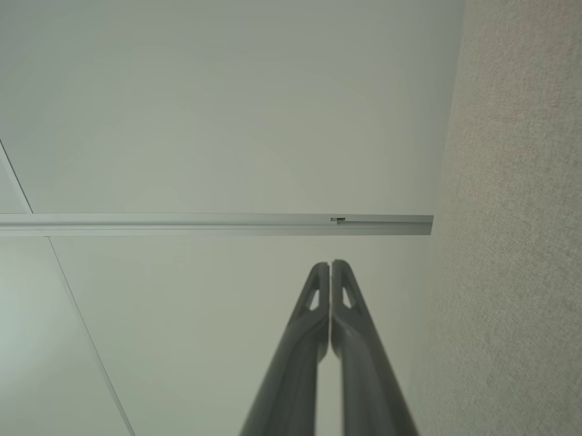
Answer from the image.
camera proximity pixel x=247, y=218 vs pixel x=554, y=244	Pixel x=554, y=244
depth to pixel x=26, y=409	102.5 centimeters
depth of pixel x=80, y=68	67.7 centimeters
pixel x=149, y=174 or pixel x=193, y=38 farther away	Pixel x=149, y=174
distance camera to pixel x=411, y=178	67.6 centimeters
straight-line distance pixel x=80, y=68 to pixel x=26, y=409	112.4 centimeters
